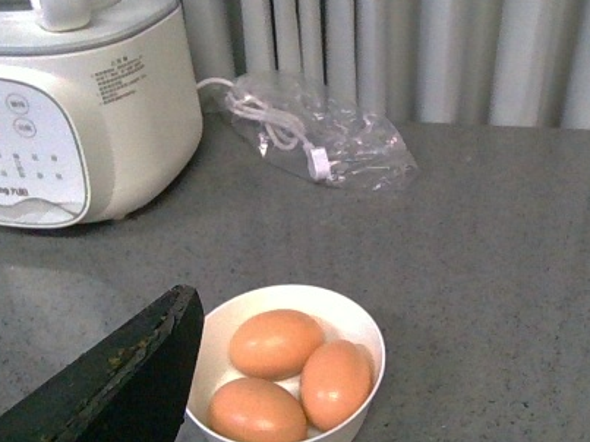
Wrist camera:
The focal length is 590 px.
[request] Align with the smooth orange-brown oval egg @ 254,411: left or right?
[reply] Easy: left.
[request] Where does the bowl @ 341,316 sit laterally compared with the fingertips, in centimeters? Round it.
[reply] Estimate: 3 centimeters to the left.
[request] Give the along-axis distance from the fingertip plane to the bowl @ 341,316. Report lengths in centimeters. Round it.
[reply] Close to 20 centimeters.
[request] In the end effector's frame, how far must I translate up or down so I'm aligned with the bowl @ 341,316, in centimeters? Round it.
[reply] Go 20 centimeters down.
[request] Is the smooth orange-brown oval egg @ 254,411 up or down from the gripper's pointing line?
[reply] Move the gripper down.
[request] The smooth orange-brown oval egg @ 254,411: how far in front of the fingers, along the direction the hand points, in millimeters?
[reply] Around 127 millimeters to go.
